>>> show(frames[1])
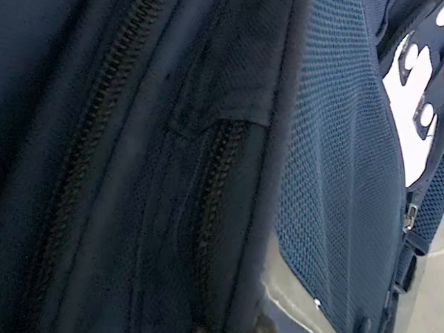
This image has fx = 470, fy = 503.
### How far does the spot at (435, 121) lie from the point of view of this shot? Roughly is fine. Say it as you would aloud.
Twenty-nine centimetres

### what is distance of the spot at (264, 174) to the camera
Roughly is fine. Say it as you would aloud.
Nine centimetres

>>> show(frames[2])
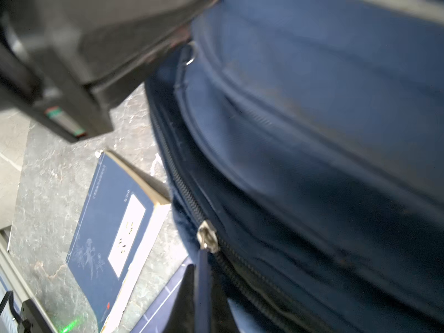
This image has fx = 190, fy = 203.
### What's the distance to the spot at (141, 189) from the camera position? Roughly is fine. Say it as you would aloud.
Twenty-one centimetres

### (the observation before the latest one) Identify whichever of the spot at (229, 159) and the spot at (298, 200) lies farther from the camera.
The spot at (298, 200)

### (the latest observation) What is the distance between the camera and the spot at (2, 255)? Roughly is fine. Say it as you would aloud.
Thirty-eight centimetres

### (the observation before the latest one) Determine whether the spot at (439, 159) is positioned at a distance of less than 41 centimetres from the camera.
Yes

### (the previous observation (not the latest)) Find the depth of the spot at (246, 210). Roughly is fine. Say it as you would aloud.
Nine centimetres

